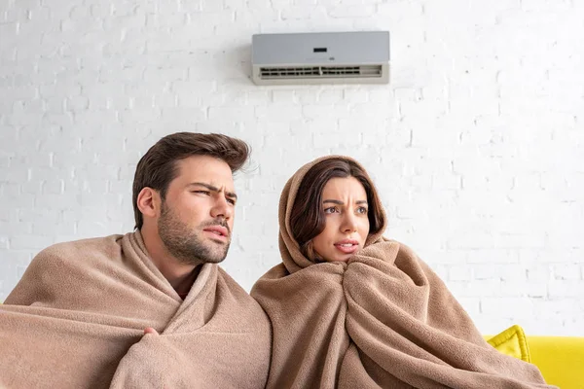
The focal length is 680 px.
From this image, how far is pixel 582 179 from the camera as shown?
3.59 meters

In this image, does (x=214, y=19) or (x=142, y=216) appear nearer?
(x=142, y=216)

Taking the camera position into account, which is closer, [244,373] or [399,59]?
[244,373]

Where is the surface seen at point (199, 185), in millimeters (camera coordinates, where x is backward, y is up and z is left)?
(-2061, 28, 283)

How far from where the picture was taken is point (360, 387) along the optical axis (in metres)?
1.67

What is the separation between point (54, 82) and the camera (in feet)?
12.8

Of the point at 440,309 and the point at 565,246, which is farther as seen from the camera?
the point at 565,246

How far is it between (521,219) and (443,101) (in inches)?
29.6

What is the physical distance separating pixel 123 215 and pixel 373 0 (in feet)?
6.02

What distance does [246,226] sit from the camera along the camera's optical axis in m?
3.68

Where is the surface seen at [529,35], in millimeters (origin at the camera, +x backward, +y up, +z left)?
(-3678, 866, -1289)

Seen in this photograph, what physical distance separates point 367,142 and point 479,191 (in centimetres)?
65

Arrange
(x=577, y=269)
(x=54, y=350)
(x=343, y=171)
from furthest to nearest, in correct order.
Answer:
1. (x=577, y=269)
2. (x=343, y=171)
3. (x=54, y=350)

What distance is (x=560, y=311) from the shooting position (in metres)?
3.53

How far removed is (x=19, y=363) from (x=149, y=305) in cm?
35

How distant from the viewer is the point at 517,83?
3.66 metres

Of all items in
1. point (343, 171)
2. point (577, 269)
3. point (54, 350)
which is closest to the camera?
point (54, 350)

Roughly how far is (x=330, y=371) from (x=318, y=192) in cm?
54

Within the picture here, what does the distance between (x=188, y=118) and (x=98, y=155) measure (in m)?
0.55

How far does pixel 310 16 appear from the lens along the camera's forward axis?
3.78m

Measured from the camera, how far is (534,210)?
11.7ft

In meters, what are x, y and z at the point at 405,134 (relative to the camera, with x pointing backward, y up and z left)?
(-3.65, 0.32, -0.61)

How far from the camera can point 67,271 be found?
1.88m
